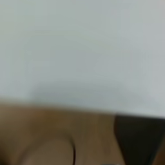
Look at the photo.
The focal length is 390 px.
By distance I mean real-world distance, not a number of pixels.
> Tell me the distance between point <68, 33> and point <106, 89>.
roughly 70 millimeters
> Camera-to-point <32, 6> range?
About 401 millimeters from the camera.
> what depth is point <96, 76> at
Depth: 416 millimeters.
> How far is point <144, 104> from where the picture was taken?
It's roughly 427 millimeters from the lens.
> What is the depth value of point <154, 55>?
That's 426 millimeters.
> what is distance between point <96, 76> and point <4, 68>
Just about 97 millimeters.
